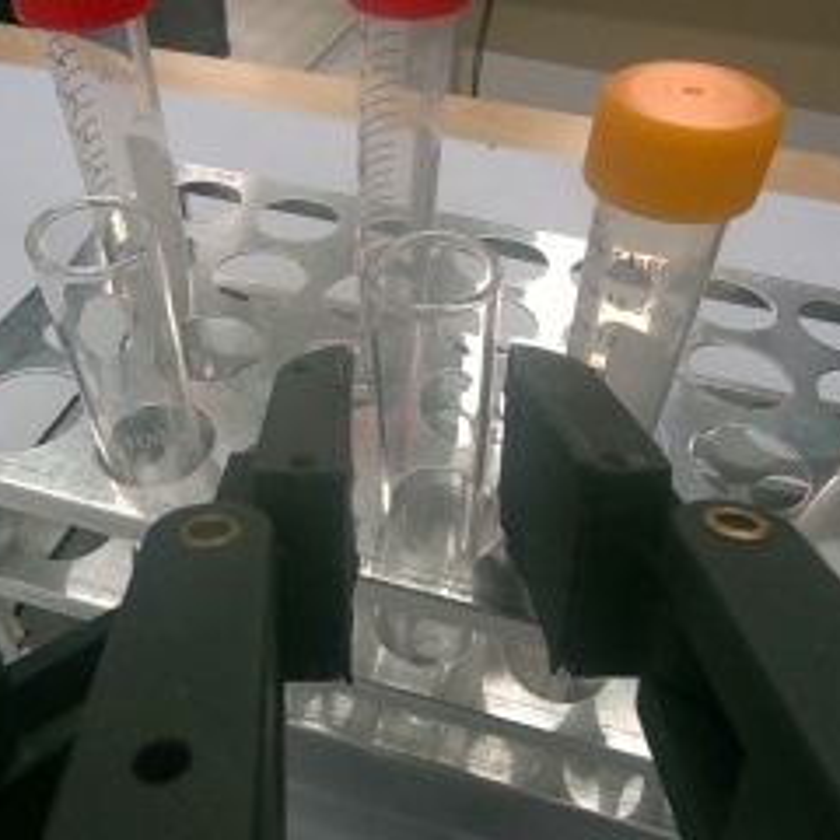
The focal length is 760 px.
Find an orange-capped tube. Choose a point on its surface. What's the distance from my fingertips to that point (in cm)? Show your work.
Where the fingertips would meet: at (433, 478), depth ≈ 11.2 cm
Orange-capped tube: at (687, 120), depth ≈ 8.1 cm
Ahead = object depth - fingertip depth = 8.1 - 11.2 = -3.1 cm
Right of the fingertips ≈ 2.5 cm
Down from the fingertips ≈ -4.1 cm
Total distance = √(ahead² + right² + down²) = √((-3.1)² + 2.5² + (-4.1)²) = 5.7 cm
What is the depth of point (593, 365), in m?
0.101
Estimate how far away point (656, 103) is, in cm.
8.4
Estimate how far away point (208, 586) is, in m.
0.065
